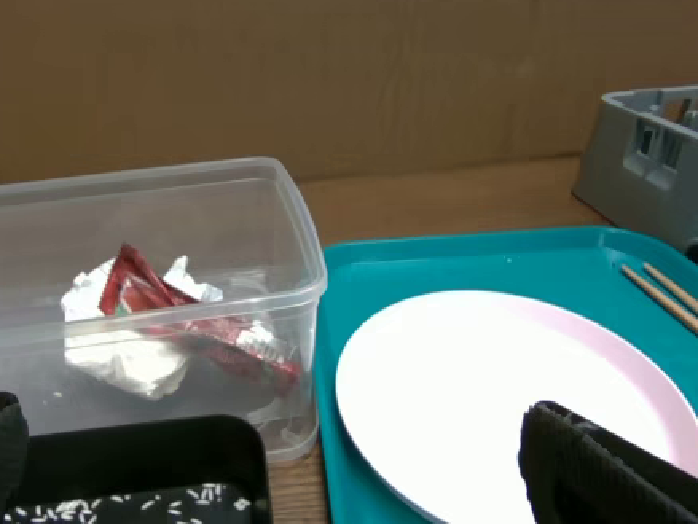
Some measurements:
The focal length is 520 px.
Query: Is the tool tip left of the plate at [459, 355]?
a) Yes
b) No
Result: a
Query: How far forward until the jaws are level with the plate at [459, 355]?
a) 40 cm
b) 20 cm
Result: b
